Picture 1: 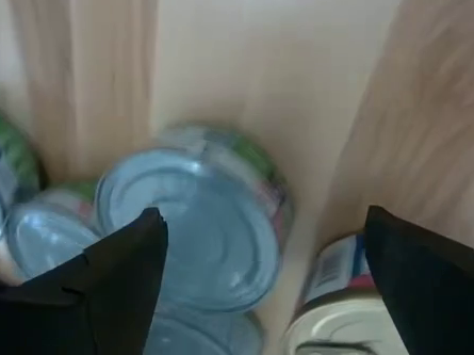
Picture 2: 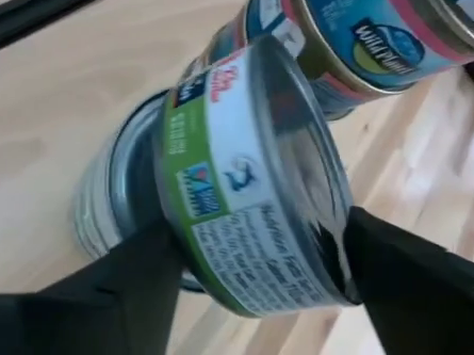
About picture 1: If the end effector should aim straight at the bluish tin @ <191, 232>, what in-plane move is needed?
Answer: left by 0.027 m, then down by 0.022 m
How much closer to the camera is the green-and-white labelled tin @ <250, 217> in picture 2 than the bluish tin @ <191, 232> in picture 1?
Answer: 0.069 m
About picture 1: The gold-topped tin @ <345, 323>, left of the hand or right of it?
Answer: right
